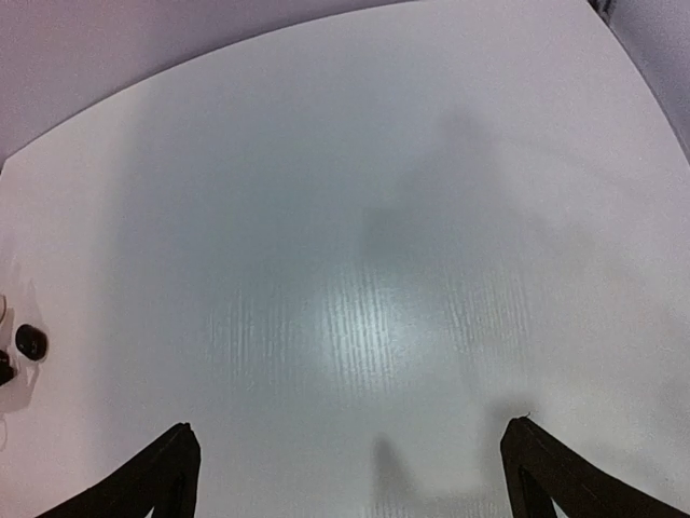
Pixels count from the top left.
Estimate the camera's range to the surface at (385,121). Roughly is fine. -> The z-distance from the camera to the surface at (385,121) is 336 millimeters.
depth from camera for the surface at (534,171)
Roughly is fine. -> The camera depth at the surface at (534,171) is 290 millimeters.
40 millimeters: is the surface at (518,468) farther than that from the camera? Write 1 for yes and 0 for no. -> 1
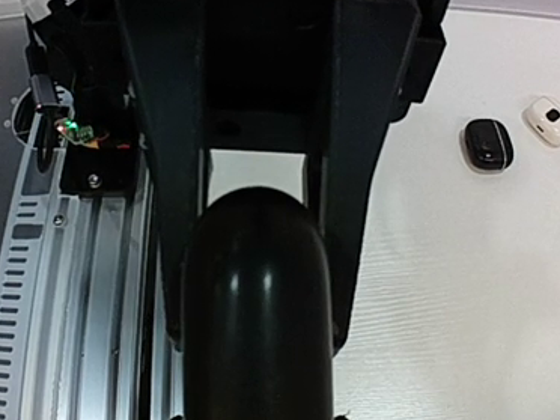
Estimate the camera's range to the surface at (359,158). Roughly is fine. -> The z-distance from the camera to the surface at (359,158) is 102 millimeters.
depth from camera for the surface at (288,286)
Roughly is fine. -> The camera depth at the surface at (288,286) is 74 millimeters.
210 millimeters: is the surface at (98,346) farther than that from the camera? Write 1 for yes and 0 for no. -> 1
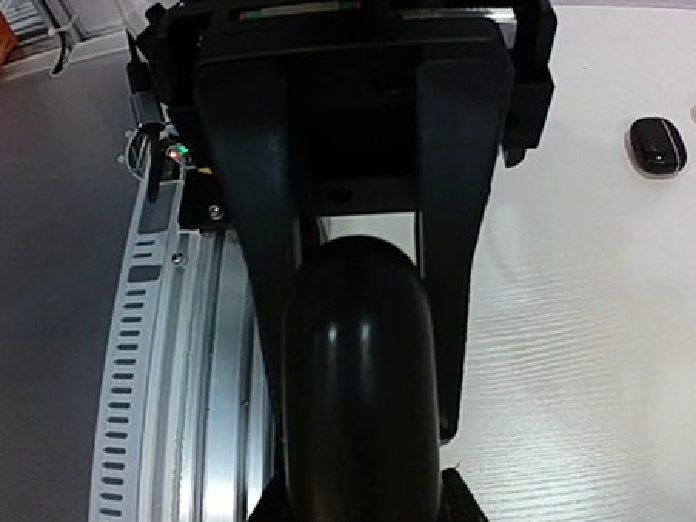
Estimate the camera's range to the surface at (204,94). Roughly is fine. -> The z-distance from the camera to the surface at (204,94) is 104 millimeters.
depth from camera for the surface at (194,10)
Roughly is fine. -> The camera depth at the surface at (194,10) is 118 millimeters.
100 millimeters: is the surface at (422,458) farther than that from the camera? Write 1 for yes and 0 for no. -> 0
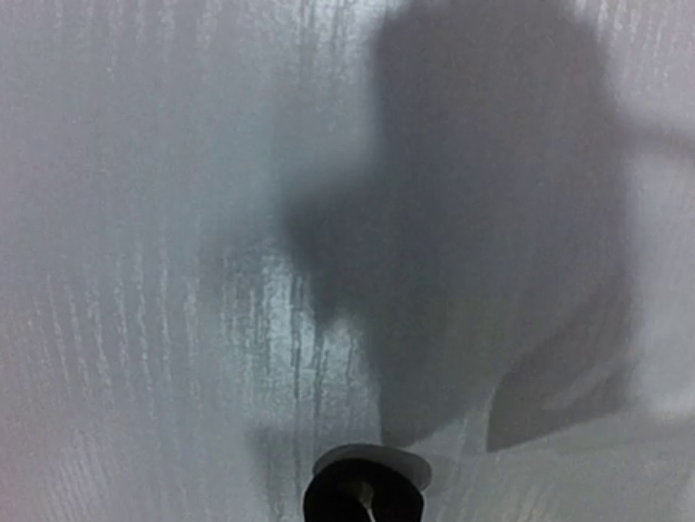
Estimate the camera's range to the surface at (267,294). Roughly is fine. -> The z-distance from the camera to the surface at (267,294) is 98 millimeters.
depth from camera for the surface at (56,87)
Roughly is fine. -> The camera depth at the surface at (56,87) is 86 millimeters.
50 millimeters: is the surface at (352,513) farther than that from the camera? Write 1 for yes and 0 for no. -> 1
